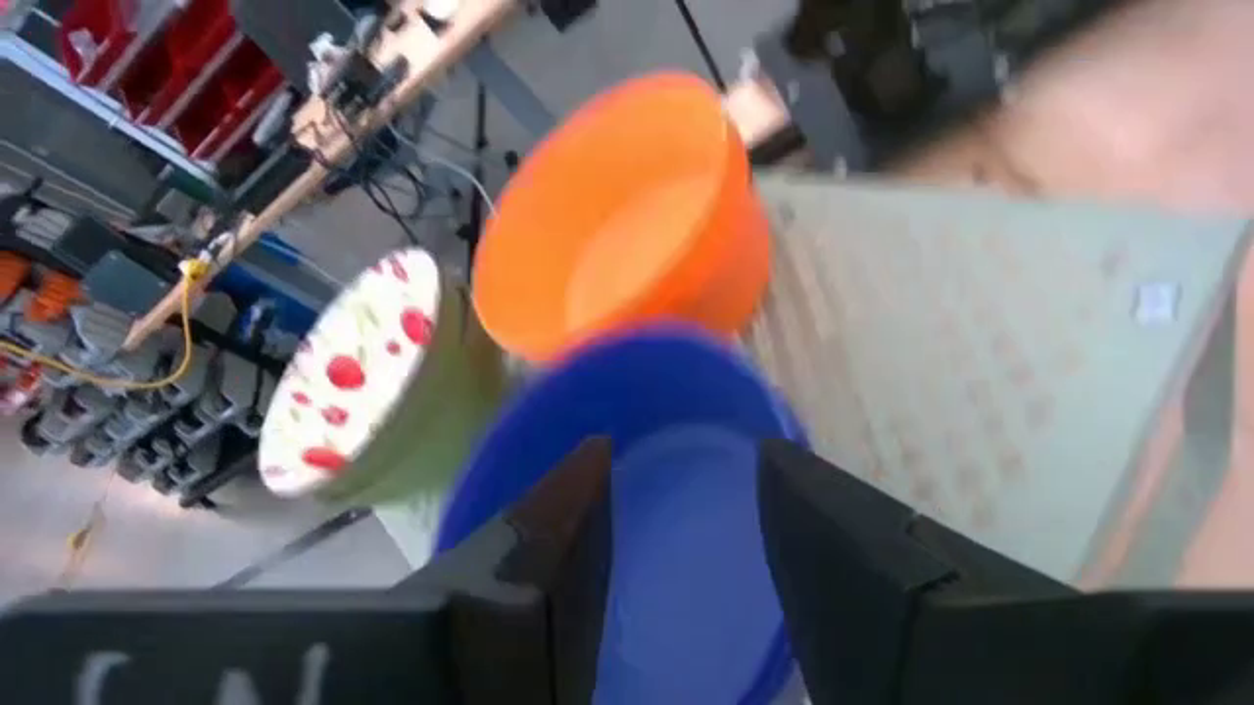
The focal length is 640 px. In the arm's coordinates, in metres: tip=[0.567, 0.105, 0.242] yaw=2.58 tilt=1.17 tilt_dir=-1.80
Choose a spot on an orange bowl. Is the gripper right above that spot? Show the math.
Orange bowl: pixel (624, 243)
Where the gripper would land: (874, 601)
Error right in the image: about -0.055 m
Error up in the image: about 0.147 m
Image right, in the arm's axes = (cos(yaw), sin(yaw)) = (cos(2.58), sin(2.58)) = (-0.846, 0.533)
Image up, in the arm's axes = (-sin(yaw), cos(yaw)) = (-0.533, -0.846)
Move = error right * image right + error up * image up = -0.055 * (-0.846, 0.533) + 0.147 * (-0.533, -0.846) = (-0.032, -0.154) m
New position = tip + move = (0.567, 0.105) + (-0.032, -0.154) = (0.535, -0.049) m
Length of the move = sqrt((-0.032)^2 + (-0.154)^2) = 0.157 m
Lined up (within 0.02 m)? 0.157 >= 0.02, so no
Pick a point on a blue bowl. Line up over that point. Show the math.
Blue bowl: pixel (659, 390)
Where the gripper would land: (874, 601)
Error right in the image: about -0.044 m
Error up in the image: about 0.069 m
Image right, in the arm's axes = (cos(yaw), sin(yaw)) = (cos(2.58), sin(2.58)) = (-0.846, 0.533)
Image up, in the arm's axes = (-sin(yaw), cos(yaw)) = (-0.533, -0.846)
Move = error right * image right + error up * image up = -0.044 * (-0.846, 0.533) + 0.069 * (-0.533, -0.846) = (0.000, -0.082) m
New position = tip + move = (0.567, 0.105) + (0.000, -0.082) = (0.567, 0.023) m
Length of the move = sqrt(0.000^2 + (-0.082)^2) = 0.082 m
Lined up before the move (within 0.02 m)? 0.082 >= 0.02, so no
